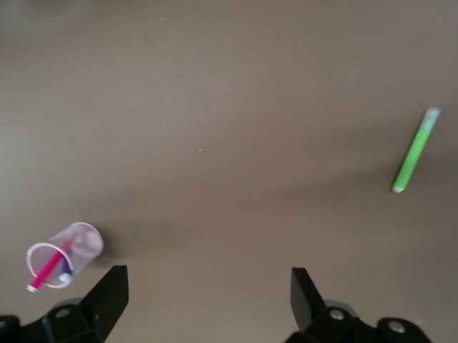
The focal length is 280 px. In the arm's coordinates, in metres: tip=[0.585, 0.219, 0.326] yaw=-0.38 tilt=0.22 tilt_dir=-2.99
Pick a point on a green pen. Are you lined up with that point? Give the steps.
Green pen: pixel (422, 136)
Going straight down, the gripper lands at: (258, 165)
Error right in the image ~ 0.249 m
Error up in the image ~ 0.054 m
Image right, in the arm's axes = (cos(yaw), sin(yaw)) = (cos(-0.38), sin(-0.38)) = (0.929, -0.371)
Image up, in the arm's axes = (-sin(yaw), cos(yaw)) = (0.371, 0.929)
Move = error right * image right + error up * image up = 0.249 * (0.929, -0.371) + 0.054 * (0.371, 0.929) = (0.251, -0.042) m
Target = tip + move = (0.585, 0.219) + (0.251, -0.042) = (0.836, 0.177) m
Length of the move = sqrt(0.251**2 + (-0.042)**2) = 0.254 m
Lined up (within 0.02 m)? 0.254 >= 0.02, so no
